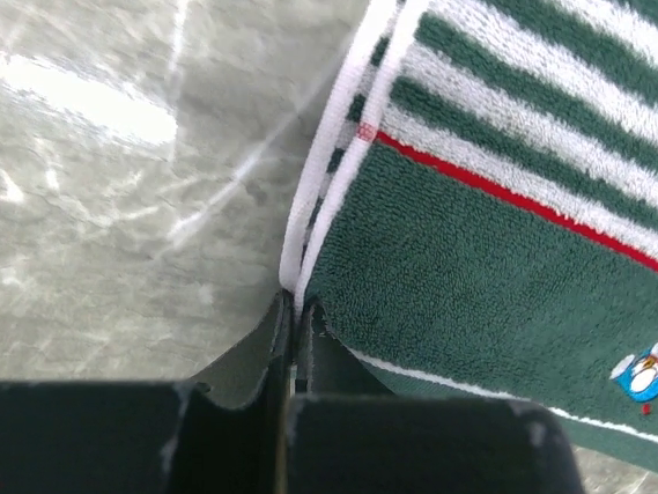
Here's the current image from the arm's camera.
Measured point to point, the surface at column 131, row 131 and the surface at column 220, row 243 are 4.3 cm apart.
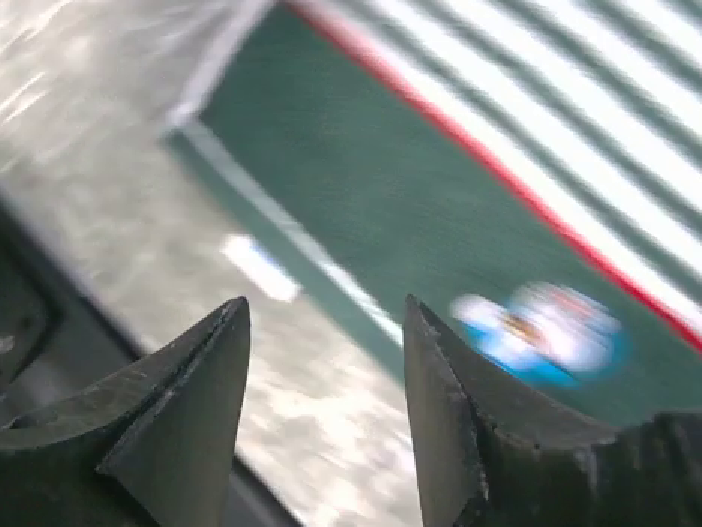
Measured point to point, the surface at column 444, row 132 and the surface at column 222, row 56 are 10.8 cm apart.
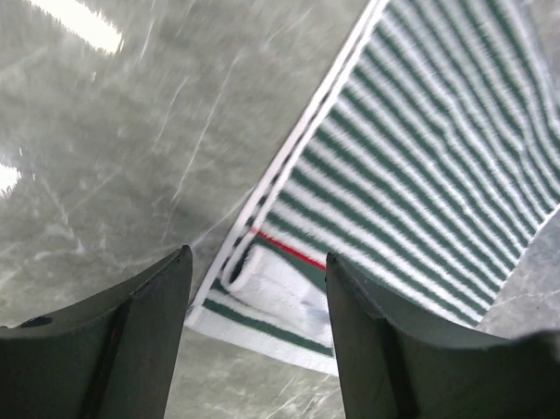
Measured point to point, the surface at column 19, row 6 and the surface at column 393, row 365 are 20.3 cm apart.
